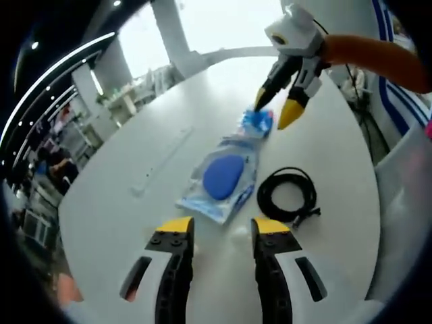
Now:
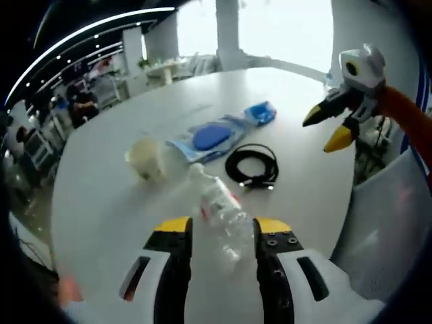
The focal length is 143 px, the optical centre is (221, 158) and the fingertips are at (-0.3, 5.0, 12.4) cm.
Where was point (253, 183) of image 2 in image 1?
[300, 219]
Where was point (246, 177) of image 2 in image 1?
[290, 214]
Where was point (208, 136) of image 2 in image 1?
[222, 177]
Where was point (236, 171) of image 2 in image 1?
[274, 208]
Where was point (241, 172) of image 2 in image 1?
[281, 208]
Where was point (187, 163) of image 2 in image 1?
[220, 227]
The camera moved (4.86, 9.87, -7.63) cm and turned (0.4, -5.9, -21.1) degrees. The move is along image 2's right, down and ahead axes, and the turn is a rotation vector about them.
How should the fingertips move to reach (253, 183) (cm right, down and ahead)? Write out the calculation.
Match in image 1: (300, 219)
Lens distortion: too large to triangulate
Depth ≈ 25.8 cm
Right of the camera ≈ 5.9 cm
Down from the camera ≈ 4.6 cm
Offset = (right, down, depth) - fingertips = (5.9, 4.6, 25.8) - (-0.3, 5.0, 12.4) = (6.2, -0.4, 13.4) cm
Would the fingertips close on that exact spot? no
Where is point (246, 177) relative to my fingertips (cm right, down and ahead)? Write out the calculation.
Match in image 1: (290, 214)
Lens distortion: too large to triangulate
Depth ≈ 27.1 cm
Right of the camera = (x - centre x) · depth / focal length = (246 - 221) · 27.1 / 143 = 4.7 cm
Down from the camera = (y - centre y) · depth / focal length = (177 - 158) · 27.1 / 143 = 3.6 cm
Offset = (right, down, depth) - fingertips = (4.7, 3.6, 27.1) - (-0.3, 5.0, 12.4) = (5.0, -1.4, 14.7) cm
Would the fingertips close on that exact spot? no
